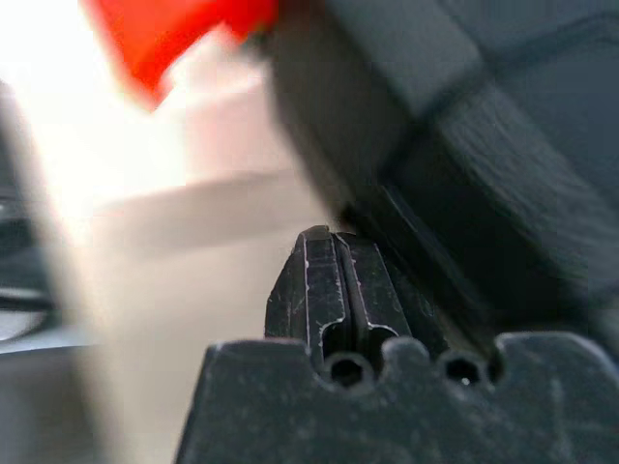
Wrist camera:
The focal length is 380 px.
### Estimate the distance from the camera to the point at 401,246. Answer in cm.
About 7.2 cm.

### Estimate the distance from the camera to the point at 374,280. Answer in cm.
About 6.7 cm.

### Estimate the distance from the camera to the point at 401,231. Answer in cm.
About 7.1 cm.

### Estimate the distance from the camera to the point at 290,397. Answer in cm.
About 4.7 cm.

### Estimate the distance from the camera to the point at 377,338. Answer in cm.
About 5.9 cm.

